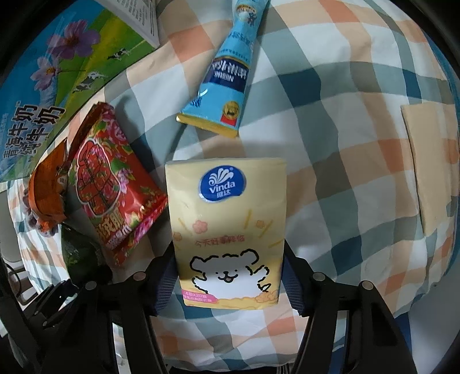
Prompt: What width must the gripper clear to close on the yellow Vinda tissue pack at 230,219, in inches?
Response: Approximately 2.3 in.

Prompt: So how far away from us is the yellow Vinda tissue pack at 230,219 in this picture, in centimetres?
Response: Roughly 8.5 cm from the viewpoint.

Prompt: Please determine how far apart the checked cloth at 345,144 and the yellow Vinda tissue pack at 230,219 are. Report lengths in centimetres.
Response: Around 7.7 cm, point to point.

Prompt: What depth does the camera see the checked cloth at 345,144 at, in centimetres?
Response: Depth: 8.2 cm.

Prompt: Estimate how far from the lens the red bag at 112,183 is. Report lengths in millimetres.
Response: Roughly 93 mm from the viewpoint.

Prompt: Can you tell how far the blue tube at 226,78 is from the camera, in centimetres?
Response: 8.1 cm from the camera.

